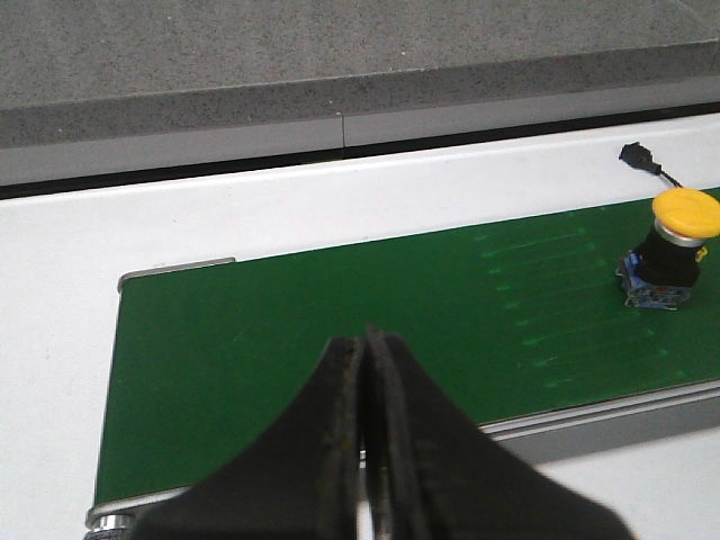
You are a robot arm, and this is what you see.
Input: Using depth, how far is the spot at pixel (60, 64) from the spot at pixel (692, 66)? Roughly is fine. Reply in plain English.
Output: I get 24 inches.
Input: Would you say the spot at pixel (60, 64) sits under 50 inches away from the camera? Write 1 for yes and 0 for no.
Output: 1
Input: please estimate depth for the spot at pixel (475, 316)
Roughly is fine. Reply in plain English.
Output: Roughly 14 inches.
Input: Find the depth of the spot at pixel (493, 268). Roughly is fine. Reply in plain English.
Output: Around 15 inches.
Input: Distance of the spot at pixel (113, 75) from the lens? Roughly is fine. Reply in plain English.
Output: It's 20 inches away.
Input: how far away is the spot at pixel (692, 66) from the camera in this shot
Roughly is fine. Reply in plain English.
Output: I'd say 22 inches.
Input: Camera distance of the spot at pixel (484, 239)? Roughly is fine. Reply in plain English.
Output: 16 inches.
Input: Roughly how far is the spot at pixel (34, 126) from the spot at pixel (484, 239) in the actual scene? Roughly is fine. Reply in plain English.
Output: Around 16 inches, point to point.
